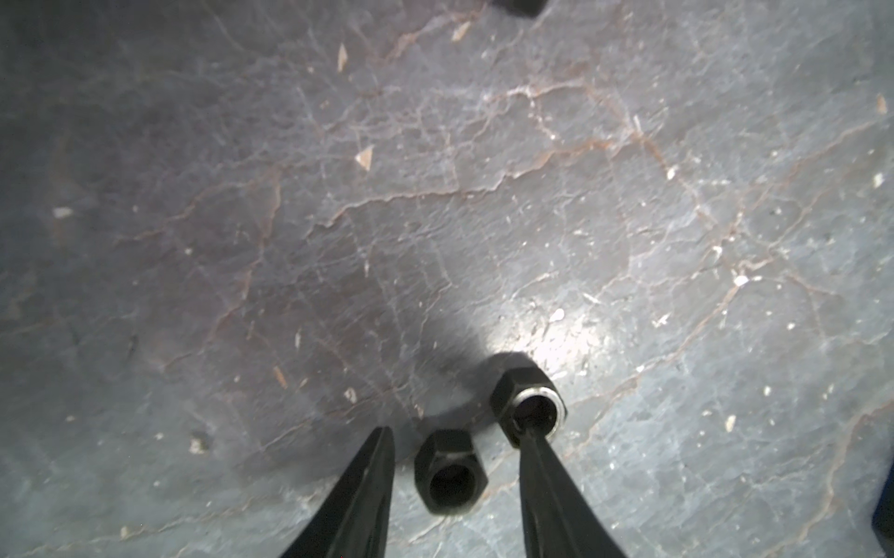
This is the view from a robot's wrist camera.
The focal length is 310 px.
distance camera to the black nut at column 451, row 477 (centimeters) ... 10.2
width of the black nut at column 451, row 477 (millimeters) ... 20
